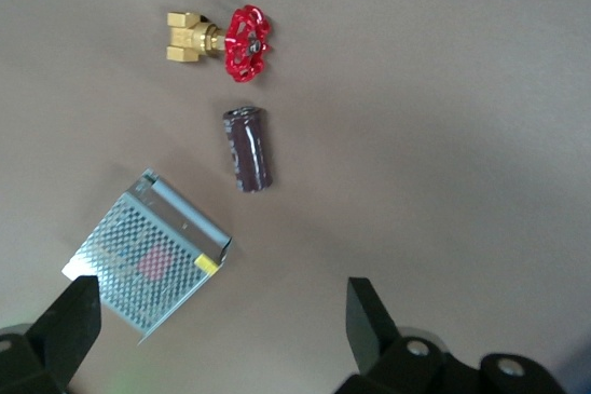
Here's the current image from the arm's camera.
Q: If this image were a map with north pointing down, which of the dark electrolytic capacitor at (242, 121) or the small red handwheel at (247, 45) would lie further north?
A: The dark electrolytic capacitor.
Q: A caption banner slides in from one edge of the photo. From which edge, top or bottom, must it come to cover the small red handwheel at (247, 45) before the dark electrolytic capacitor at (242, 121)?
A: Top.
